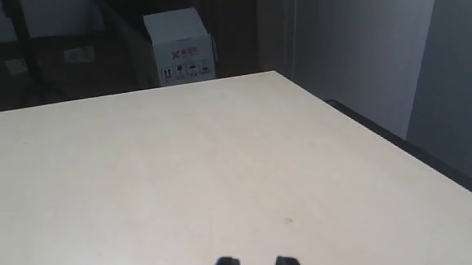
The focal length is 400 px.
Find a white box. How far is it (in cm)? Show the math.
Position in the image: (181, 47)
Edge pixels: (153, 52), (211, 41)
Size in the image = √((211 − 153)² + (52 − 41)²) = 59 px
True size ≈ 20.7 cm
Depth = focal length × true size ÷ size in the image = 400 × 20.7 ÷ 59 = 140.3 cm
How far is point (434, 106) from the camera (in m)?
0.836
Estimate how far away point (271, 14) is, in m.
1.482
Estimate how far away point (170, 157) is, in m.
0.476
